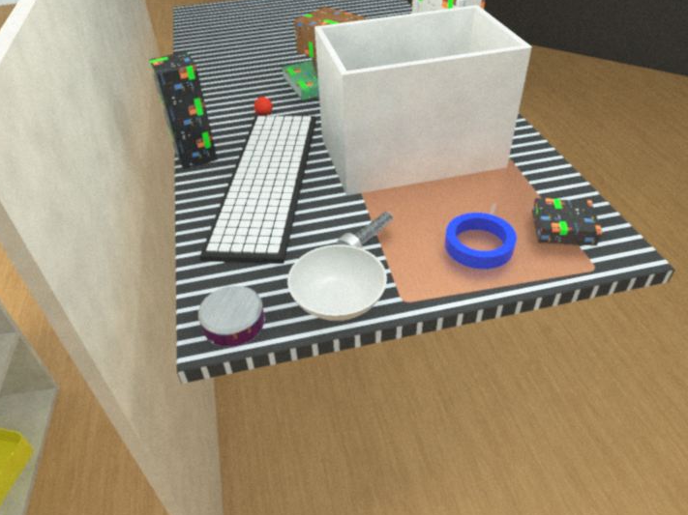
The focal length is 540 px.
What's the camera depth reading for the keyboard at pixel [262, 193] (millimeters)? 924 mm
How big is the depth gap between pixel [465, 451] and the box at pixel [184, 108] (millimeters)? 514 mm
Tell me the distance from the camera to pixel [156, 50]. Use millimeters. 1725 mm
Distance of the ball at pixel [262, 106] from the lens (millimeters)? 1128 mm
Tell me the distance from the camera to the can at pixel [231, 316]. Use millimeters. 699 mm
